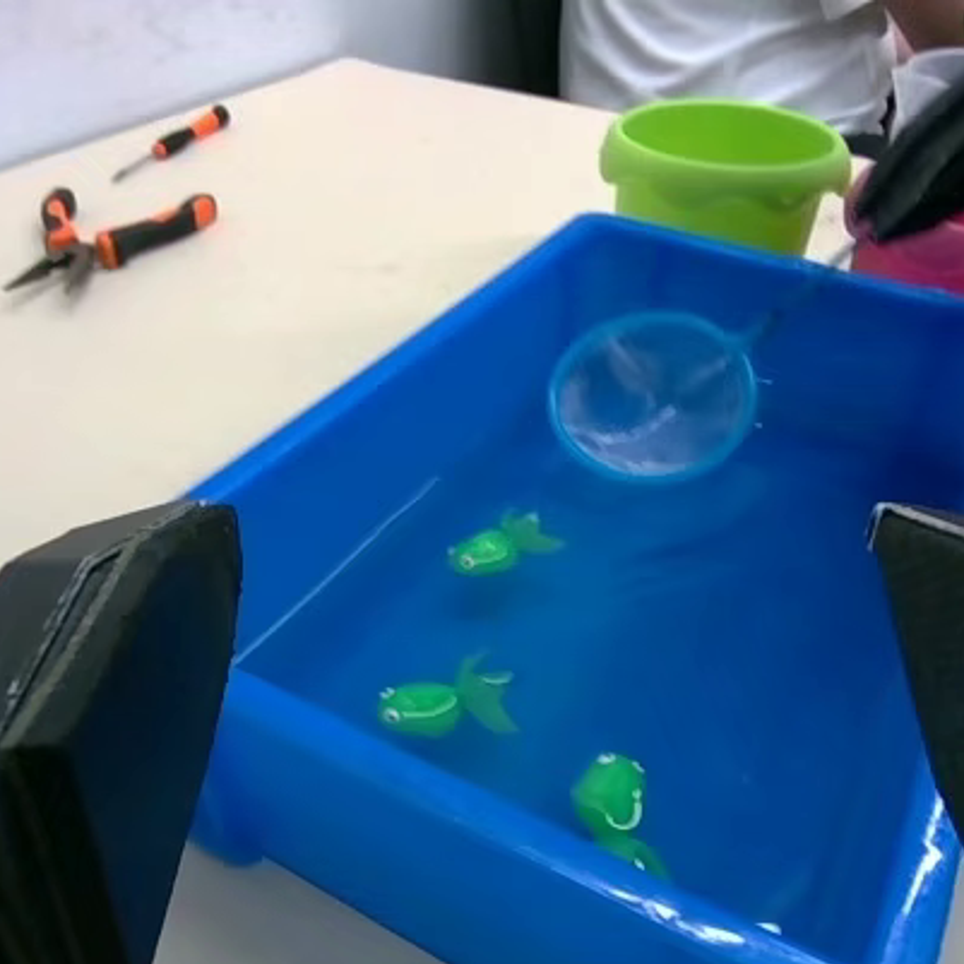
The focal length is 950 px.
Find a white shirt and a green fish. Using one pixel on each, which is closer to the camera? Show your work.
White shirt: pixel (816, 58), depth ≈ 93.5 cm
Green fish: pixel (426, 707), depth ≈ 25.6 cm
Compare the depths: 25.6 < 93.5
Closer: green fish
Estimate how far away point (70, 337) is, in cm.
48.2
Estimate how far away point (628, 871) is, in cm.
16.6
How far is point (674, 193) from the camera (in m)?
0.371
